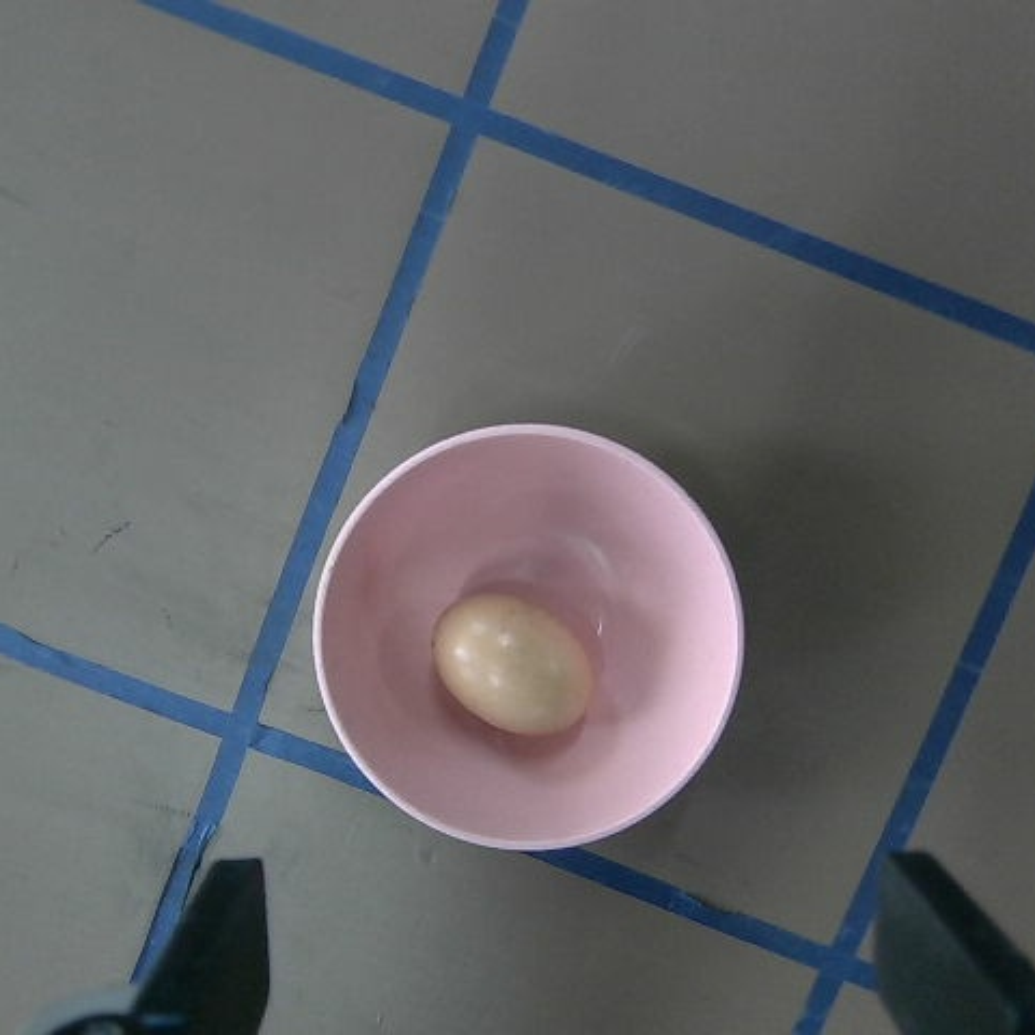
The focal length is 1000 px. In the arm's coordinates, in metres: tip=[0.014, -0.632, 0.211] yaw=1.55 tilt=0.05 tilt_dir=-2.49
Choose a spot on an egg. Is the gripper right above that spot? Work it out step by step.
Egg: at (507, 658)
Spot straight below the gripper: (541, 659)
Offset right in the image ~ -0.012 m
Offset up in the image ~ 0.000 m
Image right, in the arm's axes = (cos(yaw), sin(yaw)) = (cos(1.55), sin(1.55)) = (0.021, 1.000)
Image up, in the arm's axes = (-sin(yaw), cos(yaw)) = (-1.000, 0.021)
Move = offset right * image right + offset up * image up = -0.012 * (0.021, 1.000) + 0.000 * (-1.000, 0.021) = (0.000, -0.012) m
New position = tip + move = (0.014, -0.632) + (0.000, -0.012) = (0.014, -0.644) m
Distance to move = sqrt(0.000**2 + (-0.012)**2) = 0.012 m
Lined up (within 0.02 m)? 0.012 < 0.02, so yes
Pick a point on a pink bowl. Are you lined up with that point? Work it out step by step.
Pink bowl: at (559, 518)
Spot straight below the gripper: (541, 659)
Offset right in the image ~ 0.007 m
Offset up in the image ~ 0.045 m
Image right, in the arm's axes = (cos(yaw), sin(yaw)) = (cos(1.55), sin(1.55)) = (0.021, 1.000)
Image up, in the arm's axes = (-sin(yaw), cos(yaw)) = (-1.000, 0.021)
Move = offset right * image right + offset up * image up = 0.007 * (0.021, 1.000) + 0.045 * (-1.000, 0.021) = (-0.045, 0.008) m
New position = tip + move = (0.014, -0.632) + (-0.045, 0.008) = (-0.031, -0.624) m
Distance to move = sqrt((-0.045)**2 + 0.008**2) = 0.046 m
Lined up (within 0.02 m)? 0.046 >= 0.02, so no
